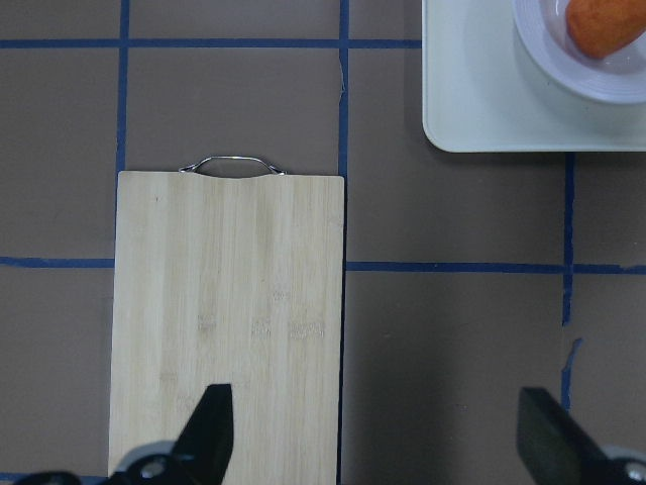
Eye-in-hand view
Point <630, 126> is how far from the camera? Round it. Tell me briefly.
Answer:
Around 49cm.
Is point <405, 107> nearer than 40cm to the camera or not?
Answer:
No.
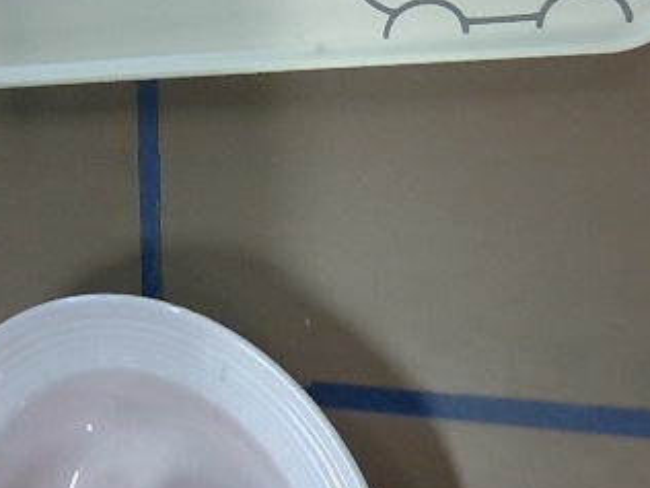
Point <482, 330> is how far from the camera? Round it. Tell me briefly.
Answer:
Around 34cm.
Is point <251, 289> nearer than 20cm to the camera or not?
Answer:
No.
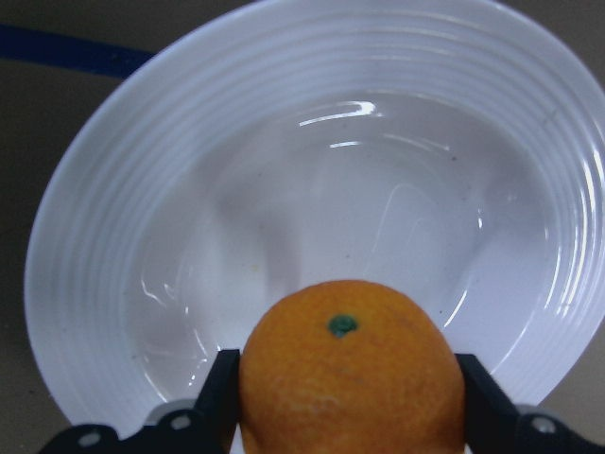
Point <217, 251> is how far from the camera? Round it. Tell me briefly.
Answer:
Around 16cm.
Is point <214, 196> nearer than 7.9cm to the camera or not?
Answer:
No.
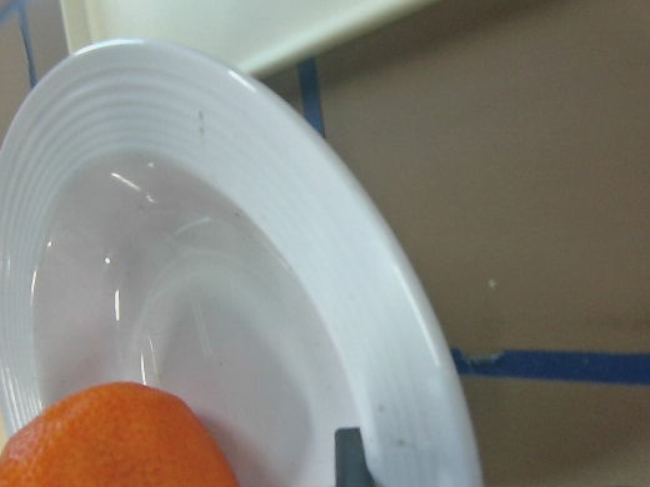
Point <415, 126> is how far from the camera? Round it. Tell me briefly.
Answer:
Around 21cm.
Is point <276, 448> nearer than 40cm to the camera or not?
Answer:
Yes.
